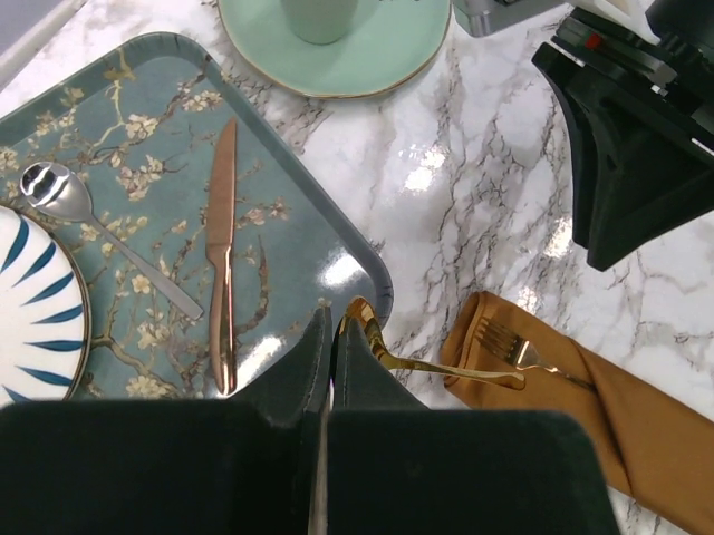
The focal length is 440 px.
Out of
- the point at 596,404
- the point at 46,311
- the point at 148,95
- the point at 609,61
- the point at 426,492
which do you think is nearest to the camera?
the point at 426,492

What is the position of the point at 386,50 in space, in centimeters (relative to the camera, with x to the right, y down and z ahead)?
(2.3, -19.2, 37.5)

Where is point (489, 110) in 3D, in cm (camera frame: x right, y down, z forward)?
(11.4, -14.3, 38.3)

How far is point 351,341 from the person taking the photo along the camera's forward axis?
4.51 inches

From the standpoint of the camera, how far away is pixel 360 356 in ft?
0.34

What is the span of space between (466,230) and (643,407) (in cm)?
19.1

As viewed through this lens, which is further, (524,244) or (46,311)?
(524,244)

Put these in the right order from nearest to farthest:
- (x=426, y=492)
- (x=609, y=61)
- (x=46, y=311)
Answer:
(x=426, y=492), (x=609, y=61), (x=46, y=311)

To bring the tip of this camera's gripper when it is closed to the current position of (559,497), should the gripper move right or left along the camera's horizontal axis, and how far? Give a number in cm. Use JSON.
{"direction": "right", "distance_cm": 2.0}

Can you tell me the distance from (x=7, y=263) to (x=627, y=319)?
0.48 m

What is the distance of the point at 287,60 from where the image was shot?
14.21 inches

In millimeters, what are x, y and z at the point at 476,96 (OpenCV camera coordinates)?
(103, -156, 384)

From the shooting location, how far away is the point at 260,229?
0.34m

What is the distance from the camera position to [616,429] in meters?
0.32

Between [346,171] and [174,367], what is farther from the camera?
[346,171]

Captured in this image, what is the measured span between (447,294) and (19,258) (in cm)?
32.1

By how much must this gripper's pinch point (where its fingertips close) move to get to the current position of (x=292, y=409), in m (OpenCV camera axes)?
(-0.005, 0.004, -0.077)

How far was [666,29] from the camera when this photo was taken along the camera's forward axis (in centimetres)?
16.4

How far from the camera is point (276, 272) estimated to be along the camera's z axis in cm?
33.8

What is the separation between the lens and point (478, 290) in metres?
0.35

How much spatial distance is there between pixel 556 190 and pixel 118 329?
36.9 cm

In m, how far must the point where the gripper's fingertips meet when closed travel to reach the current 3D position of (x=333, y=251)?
0.20

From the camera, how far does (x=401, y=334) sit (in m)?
0.34

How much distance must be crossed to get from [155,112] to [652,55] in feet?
1.11

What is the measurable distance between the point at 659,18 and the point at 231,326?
0.30 m

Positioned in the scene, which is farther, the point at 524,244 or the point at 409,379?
the point at 524,244

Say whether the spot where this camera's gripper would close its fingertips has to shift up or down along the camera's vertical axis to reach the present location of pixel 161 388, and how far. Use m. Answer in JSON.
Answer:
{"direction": "down", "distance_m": 0.065}
